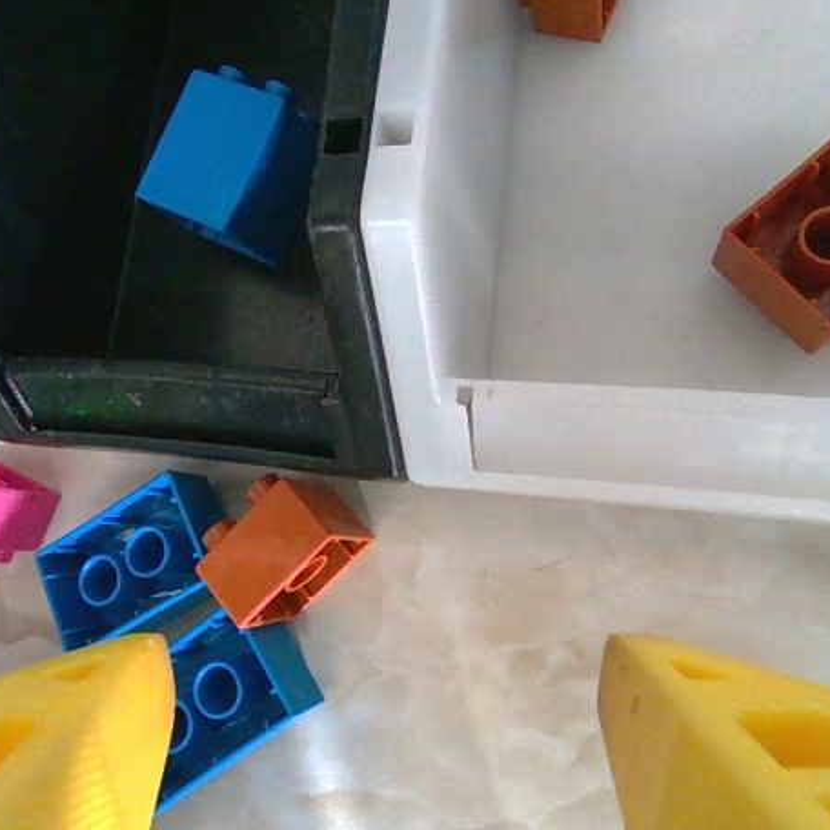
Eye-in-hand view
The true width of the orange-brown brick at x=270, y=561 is 4 cm.
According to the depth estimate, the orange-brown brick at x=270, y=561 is 17 cm from the camera.
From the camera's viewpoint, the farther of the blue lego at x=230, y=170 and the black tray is the black tray.
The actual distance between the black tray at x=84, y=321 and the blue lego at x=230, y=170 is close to 7 cm.
